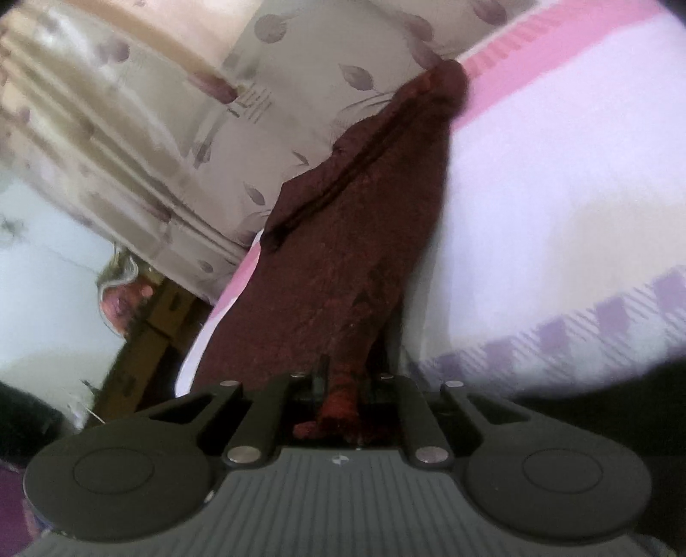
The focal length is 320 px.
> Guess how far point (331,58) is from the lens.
565 millimetres
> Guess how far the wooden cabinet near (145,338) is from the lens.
1192 millimetres
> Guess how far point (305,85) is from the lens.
628 millimetres
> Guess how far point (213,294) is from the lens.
1341 millimetres
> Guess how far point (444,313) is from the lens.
164 millimetres
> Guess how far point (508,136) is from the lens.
210 millimetres
